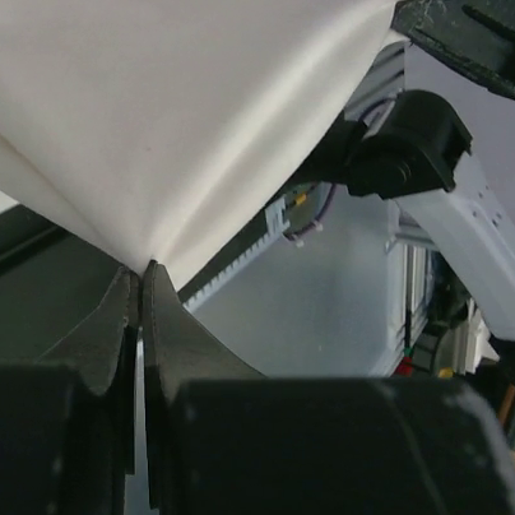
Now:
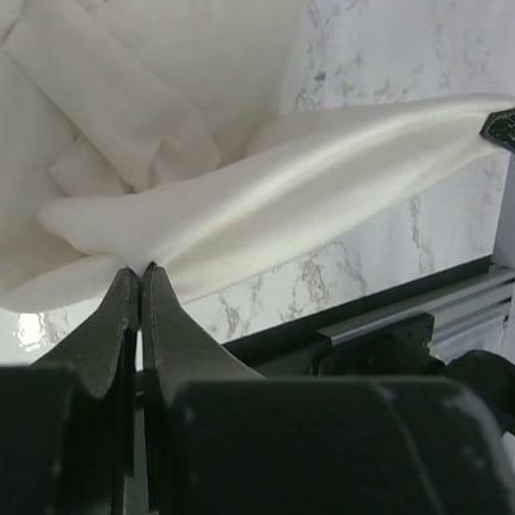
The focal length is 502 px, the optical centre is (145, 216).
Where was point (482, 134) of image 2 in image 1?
moved
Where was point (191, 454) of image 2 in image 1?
on the gripper
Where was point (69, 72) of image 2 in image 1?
out of view
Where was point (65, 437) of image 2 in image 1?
on the gripper
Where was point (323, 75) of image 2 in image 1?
out of view
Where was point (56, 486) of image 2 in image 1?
on the gripper
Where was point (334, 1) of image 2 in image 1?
out of view
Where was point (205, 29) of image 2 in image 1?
out of view
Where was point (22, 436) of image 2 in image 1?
on the gripper
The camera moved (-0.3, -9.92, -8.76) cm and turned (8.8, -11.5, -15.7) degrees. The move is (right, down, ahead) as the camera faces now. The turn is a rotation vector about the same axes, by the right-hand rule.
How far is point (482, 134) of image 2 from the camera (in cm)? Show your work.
Same point in image 1: it moved, so can't triangulate
Estimated depth: about 25.8 cm
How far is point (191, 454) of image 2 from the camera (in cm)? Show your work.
Same point in image 1: it moves with the camera, so can't triangulate
Estimated depth: about 3.3 cm
